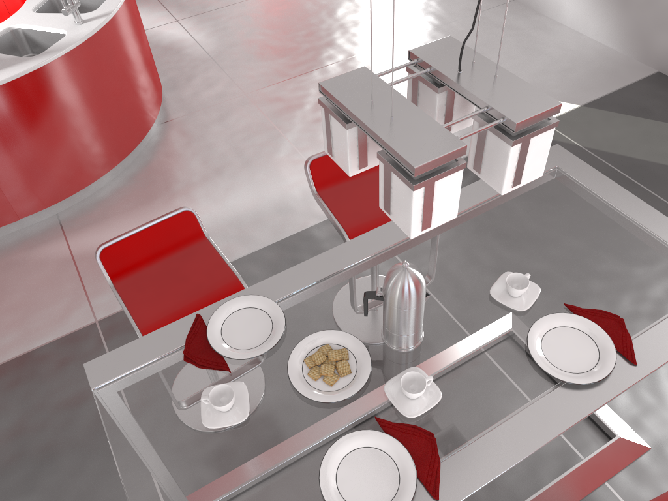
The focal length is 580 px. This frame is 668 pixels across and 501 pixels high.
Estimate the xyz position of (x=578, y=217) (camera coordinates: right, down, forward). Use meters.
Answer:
(0.76, -0.10, 1.80)

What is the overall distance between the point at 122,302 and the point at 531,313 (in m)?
1.35

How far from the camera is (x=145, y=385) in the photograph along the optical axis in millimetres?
1481

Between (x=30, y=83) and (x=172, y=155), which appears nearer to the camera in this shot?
(x=30, y=83)

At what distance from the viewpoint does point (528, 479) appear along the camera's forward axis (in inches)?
88.4

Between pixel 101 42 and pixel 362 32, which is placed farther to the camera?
pixel 362 32

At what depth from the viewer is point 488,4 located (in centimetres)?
507

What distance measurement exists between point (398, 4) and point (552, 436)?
15.3 ft

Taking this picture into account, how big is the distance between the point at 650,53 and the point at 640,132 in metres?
0.88

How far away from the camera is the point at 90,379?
59.2 inches

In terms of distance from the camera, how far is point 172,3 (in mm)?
5474

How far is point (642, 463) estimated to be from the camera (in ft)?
7.42

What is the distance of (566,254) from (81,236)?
2.70 m

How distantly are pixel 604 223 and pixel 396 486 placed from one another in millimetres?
1052

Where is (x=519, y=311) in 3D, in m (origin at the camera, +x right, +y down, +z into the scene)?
(0.50, 0.17, 1.57)

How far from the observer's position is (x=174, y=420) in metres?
1.41

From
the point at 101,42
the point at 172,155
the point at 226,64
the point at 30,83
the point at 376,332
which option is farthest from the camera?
the point at 226,64

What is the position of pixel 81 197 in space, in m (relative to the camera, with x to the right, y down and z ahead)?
(-1.55, -0.33, 3.55)

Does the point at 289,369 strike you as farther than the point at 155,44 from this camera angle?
No

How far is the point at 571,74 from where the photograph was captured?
4213 millimetres

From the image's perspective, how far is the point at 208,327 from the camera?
1.58 metres

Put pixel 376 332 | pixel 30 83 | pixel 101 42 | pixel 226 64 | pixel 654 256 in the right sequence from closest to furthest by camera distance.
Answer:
pixel 376 332 → pixel 654 256 → pixel 30 83 → pixel 101 42 → pixel 226 64

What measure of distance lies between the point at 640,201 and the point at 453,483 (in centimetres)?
113
